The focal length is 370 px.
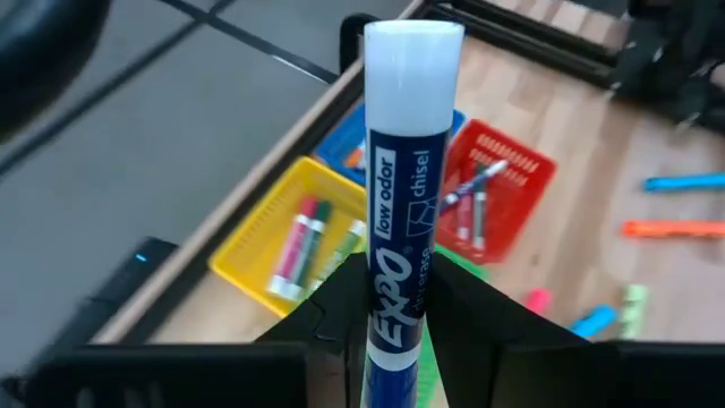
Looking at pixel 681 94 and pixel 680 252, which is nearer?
pixel 680 252

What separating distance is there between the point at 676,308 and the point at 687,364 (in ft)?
1.58

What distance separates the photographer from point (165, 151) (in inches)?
58.93

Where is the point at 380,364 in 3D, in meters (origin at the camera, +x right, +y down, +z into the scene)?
(0.004, 0.044, 0.102)

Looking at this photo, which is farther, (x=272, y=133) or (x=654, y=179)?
(x=272, y=133)

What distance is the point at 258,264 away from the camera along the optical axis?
0.40 m

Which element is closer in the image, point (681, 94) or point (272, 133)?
point (681, 94)

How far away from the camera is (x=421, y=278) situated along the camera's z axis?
9.0 centimetres

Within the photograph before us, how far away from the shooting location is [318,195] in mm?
430

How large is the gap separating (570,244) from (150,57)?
2016 millimetres

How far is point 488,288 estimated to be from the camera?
8.1 centimetres

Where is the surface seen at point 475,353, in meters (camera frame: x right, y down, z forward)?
(0.020, 0.027, 0.067)

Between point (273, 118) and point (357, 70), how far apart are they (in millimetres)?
1151

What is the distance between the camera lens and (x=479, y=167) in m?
0.46

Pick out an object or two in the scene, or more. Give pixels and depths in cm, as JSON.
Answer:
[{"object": "blue Expo marker", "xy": [399, 215], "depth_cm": 8.0}]

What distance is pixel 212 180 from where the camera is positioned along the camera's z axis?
1438 millimetres

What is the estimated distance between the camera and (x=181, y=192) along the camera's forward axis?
1407 millimetres

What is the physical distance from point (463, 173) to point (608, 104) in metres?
0.27
